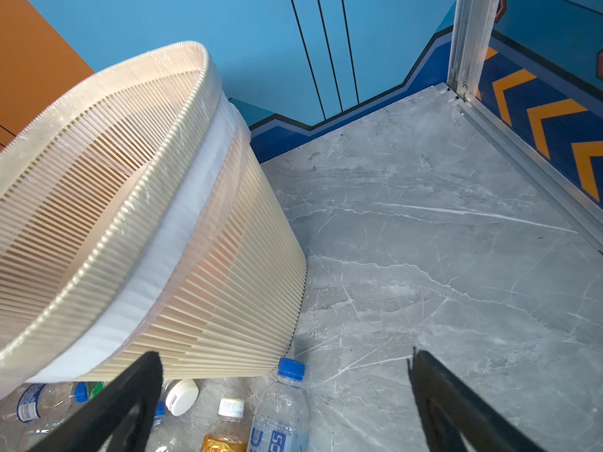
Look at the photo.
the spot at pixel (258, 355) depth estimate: 287 mm
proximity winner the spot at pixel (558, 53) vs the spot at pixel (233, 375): the spot at pixel (233, 375)
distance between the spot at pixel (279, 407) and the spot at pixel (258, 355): 56 mm
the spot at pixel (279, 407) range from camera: 283 mm
